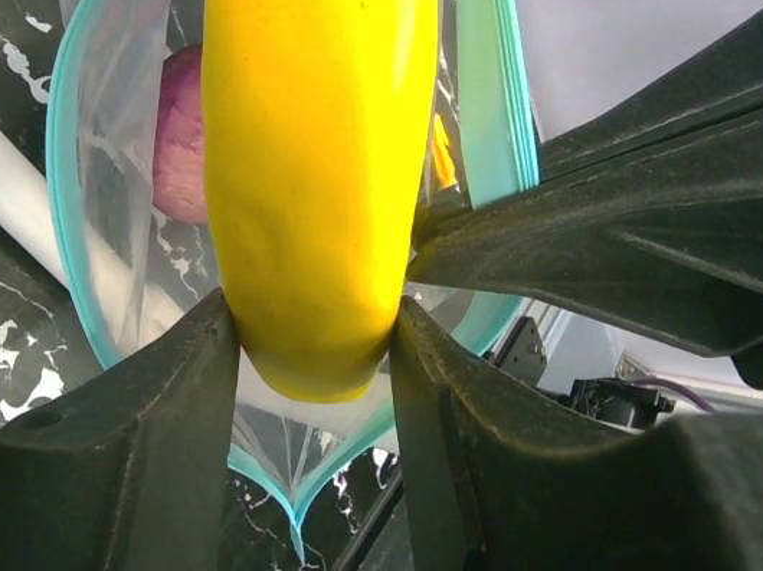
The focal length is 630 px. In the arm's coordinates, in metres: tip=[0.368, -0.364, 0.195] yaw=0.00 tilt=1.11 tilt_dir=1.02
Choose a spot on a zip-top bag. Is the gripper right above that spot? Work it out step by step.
Zip-top bag: at (105, 154)
Where the gripper would land: (23, 269)
Gap right in the picture ≈ -0.033 m (measured in the arm's xy plane; from this camera angle, the point appears right of the landing spot)
Gap up in the picture ≈ 0.036 m
Picture right, in the arm's axes = (cos(yaw), sin(yaw)) = (cos(0.00), sin(0.00)) = (1.000, 0.000)
Picture up, in the arm's axes = (-sin(yaw), cos(yaw)) = (0.000, 1.000)
Move = gap right × picture right + gap up × picture up = -0.033 × (1.000, 0.000) + 0.036 × (0.000, 1.000) = (-0.033, 0.036) m
New position = tip + move = (0.368, -0.364) + (-0.033, 0.036) = (0.335, -0.328) m
Distance to move = √((-0.033)² + 0.036²) = 0.049 m
Lined up (within 0.02 m)? 0.049 ≥ 0.02, so no
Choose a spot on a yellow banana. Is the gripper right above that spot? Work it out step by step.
Yellow banana: at (321, 111)
Where the gripper would land: (23, 269)
Gap right in the picture ≈ -0.045 m (measured in the arm's xy plane; from this camera angle, the point appears right of the landing spot)
Gap up in the picture ≈ 0.035 m
Picture right, in the arm's axes = (cos(yaw), sin(yaw)) = (cos(0.00), sin(0.00)) = (1.000, 0.000)
Picture up, in the arm's axes = (-sin(yaw), cos(yaw)) = (0.000, 1.000)
Move = gap right × picture right + gap up × picture up = -0.045 × (1.000, 0.000) + 0.035 × (0.000, 1.000) = (-0.045, 0.035) m
New position = tip + move = (0.368, -0.364) + (-0.045, 0.035) = (0.323, -0.329) m
Distance to move = √((-0.045)² + 0.035²) = 0.057 m
Lined up (within 0.02 m)? 0.057 ≥ 0.02, so no
